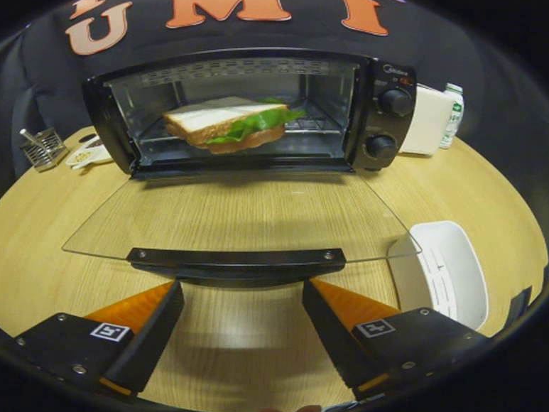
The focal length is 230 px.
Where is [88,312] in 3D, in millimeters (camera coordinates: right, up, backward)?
(-167, -116, -141)

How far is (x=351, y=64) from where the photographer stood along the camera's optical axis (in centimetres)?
18.3

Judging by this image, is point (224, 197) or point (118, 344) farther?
point (224, 197)

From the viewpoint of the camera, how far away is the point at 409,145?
0.341 m

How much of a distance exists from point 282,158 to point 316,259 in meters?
0.161

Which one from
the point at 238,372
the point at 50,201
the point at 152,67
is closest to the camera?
the point at 238,372

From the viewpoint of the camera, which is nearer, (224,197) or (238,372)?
(238,372)

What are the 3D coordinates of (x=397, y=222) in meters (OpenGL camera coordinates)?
(0.143, -0.022, -0.243)

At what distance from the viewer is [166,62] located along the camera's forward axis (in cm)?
17.2

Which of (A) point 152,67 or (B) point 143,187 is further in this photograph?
(B) point 143,187

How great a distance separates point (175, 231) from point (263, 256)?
0.109 metres

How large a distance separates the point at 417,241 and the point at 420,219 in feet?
0.326

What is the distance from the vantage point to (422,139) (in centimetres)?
33.0

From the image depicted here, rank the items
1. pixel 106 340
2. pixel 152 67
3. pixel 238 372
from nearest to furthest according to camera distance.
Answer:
pixel 106 340 < pixel 238 372 < pixel 152 67

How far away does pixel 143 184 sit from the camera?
29.5 cm

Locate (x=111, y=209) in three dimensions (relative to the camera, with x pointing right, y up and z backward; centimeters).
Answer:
(-21.4, -0.5, -25.3)

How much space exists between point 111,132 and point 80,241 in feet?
0.532

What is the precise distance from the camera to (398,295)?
0.174 meters

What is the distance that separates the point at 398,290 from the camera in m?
0.173

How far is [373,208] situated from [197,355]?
0.248m

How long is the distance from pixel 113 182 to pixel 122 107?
15.0 centimetres

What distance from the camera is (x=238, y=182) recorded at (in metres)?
0.296

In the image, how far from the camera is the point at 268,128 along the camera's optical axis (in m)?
0.220
